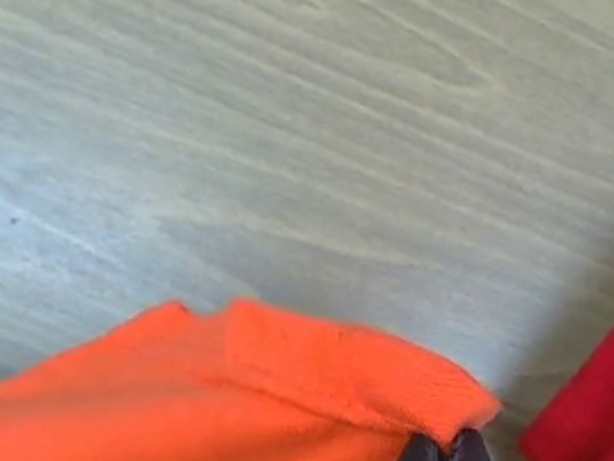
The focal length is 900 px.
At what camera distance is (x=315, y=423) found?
0.528ft

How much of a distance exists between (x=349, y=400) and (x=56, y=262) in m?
0.202

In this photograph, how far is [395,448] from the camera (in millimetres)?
153

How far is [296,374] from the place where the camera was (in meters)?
0.164

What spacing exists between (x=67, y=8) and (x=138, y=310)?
4.35 inches

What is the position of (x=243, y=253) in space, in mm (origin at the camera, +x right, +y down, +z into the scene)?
(-21, 9, 334)

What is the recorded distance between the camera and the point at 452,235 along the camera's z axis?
333 mm

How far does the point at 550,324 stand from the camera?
12.86 inches

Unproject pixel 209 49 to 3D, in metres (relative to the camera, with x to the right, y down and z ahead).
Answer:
(-0.033, -0.064, 0.346)

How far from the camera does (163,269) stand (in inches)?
13.17

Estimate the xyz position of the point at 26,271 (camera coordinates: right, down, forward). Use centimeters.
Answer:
(-9.5, 1.5, 33.6)

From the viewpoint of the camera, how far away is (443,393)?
0.474ft

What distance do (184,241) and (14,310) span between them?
0.062 m

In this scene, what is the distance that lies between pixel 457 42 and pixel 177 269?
133mm

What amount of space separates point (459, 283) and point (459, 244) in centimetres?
1.5

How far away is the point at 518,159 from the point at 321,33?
0.086 metres

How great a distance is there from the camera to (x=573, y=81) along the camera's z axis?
0.340 m

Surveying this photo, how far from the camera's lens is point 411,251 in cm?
33.2
